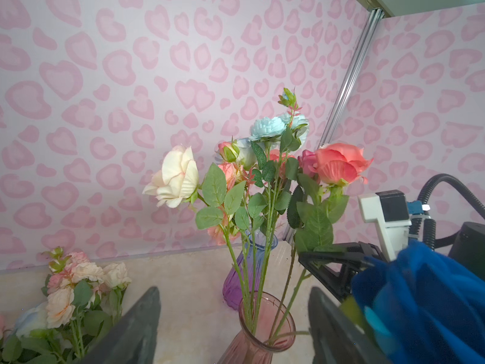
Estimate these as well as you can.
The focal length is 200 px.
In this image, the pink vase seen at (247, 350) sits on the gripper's right.
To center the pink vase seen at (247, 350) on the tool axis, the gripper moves 2.6 cm right and 29.3 cm down.
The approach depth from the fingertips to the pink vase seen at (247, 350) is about 12.0 cm.
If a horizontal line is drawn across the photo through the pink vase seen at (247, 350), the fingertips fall above it.
